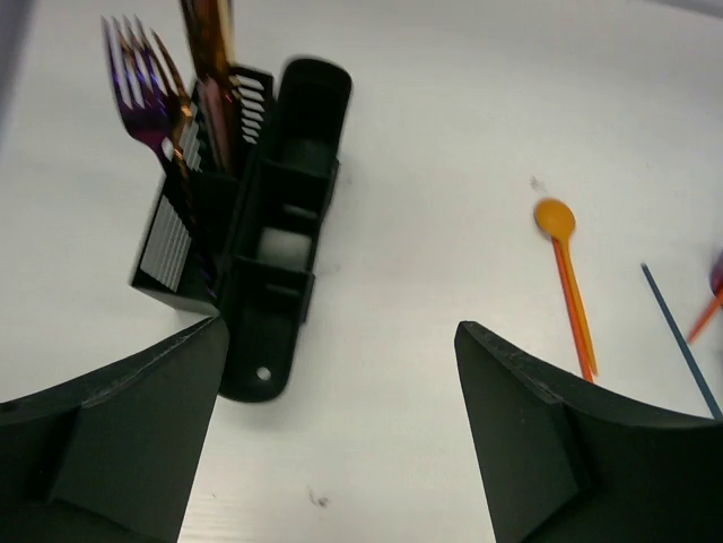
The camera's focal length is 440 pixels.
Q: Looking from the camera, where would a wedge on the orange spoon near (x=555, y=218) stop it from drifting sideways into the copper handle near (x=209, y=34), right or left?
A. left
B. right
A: A
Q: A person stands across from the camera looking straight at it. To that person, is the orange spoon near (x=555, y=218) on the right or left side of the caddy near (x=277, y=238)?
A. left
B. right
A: A
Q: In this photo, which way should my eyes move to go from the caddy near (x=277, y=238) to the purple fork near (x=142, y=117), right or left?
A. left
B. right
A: A
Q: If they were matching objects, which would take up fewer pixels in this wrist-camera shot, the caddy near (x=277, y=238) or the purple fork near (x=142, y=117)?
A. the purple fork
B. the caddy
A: B
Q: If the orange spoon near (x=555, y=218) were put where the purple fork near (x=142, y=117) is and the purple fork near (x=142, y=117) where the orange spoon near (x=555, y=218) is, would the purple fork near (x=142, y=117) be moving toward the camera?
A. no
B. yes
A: A
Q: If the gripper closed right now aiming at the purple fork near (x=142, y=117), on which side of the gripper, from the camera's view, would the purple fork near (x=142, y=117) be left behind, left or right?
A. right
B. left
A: B
